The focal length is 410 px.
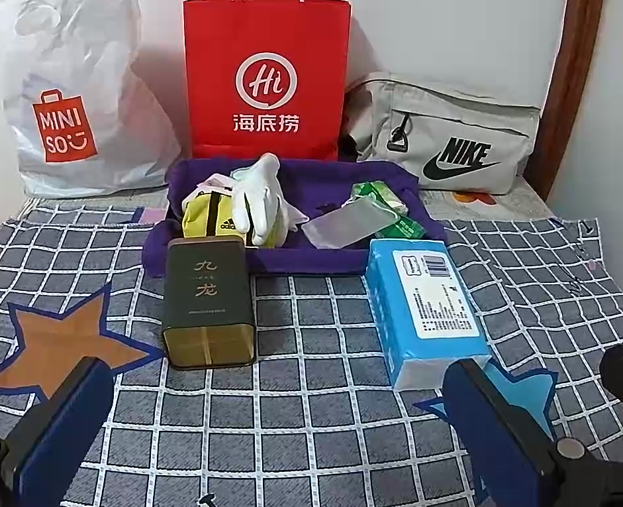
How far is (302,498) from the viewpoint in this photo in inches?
10.79

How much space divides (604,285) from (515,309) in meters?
0.221

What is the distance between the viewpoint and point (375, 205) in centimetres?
53.1

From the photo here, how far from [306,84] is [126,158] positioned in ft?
0.896

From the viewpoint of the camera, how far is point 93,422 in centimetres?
8.9

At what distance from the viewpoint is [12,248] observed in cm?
43.2

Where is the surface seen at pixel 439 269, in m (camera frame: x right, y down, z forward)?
(0.134, 0.017, 0.409)

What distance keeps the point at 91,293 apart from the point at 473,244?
1.614 ft

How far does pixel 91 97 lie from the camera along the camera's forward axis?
42.0cm

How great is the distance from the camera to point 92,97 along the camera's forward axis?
16.57 inches

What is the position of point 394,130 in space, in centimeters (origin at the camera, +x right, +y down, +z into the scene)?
(13.2, -18.9, 60.5)

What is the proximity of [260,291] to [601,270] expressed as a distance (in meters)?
0.530

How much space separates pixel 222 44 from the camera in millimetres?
489

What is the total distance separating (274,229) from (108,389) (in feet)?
1.225

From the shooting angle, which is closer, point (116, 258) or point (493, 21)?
point (116, 258)

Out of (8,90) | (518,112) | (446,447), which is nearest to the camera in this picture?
(446,447)

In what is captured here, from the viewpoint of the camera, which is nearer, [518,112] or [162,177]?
[162,177]

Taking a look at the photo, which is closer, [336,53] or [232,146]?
[336,53]

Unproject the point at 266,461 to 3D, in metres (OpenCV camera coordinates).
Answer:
(-0.033, 0.166, 0.293)

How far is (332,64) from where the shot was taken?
52.6cm

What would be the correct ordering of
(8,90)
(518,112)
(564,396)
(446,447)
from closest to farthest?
(446,447), (564,396), (8,90), (518,112)

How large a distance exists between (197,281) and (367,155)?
406 millimetres

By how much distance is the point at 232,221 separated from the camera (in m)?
0.468
